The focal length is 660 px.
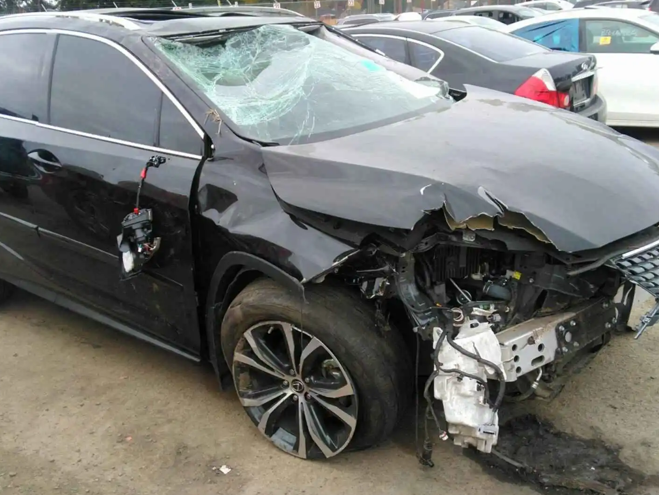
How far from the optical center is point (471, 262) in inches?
108

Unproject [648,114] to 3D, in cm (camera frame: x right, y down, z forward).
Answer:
(390, -162, 819)

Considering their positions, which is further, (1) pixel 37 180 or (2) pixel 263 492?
(1) pixel 37 180

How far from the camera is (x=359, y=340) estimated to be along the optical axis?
2.63 meters

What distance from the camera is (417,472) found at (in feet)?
9.49

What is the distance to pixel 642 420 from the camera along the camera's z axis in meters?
3.14

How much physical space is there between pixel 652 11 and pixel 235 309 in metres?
11.5

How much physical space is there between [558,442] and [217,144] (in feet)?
6.72

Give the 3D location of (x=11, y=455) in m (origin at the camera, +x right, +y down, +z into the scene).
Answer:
(-1.55, 1.01, 3.14)

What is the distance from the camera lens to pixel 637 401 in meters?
3.29

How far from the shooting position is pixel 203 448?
123 inches

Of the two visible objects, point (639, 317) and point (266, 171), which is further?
point (639, 317)

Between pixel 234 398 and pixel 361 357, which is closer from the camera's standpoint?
pixel 361 357

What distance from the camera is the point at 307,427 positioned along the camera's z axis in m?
2.94

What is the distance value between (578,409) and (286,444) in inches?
56.8

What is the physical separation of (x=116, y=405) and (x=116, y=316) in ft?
1.57

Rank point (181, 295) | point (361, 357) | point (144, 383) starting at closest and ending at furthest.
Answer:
point (361, 357)
point (181, 295)
point (144, 383)

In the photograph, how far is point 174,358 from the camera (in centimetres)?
395

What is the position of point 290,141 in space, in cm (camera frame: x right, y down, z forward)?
(-18, -47, 296)

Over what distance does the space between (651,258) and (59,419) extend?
2923 mm

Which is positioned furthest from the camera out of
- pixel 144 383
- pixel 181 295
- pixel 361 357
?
pixel 144 383

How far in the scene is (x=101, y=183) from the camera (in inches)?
126

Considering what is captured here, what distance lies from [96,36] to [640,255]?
2.78m
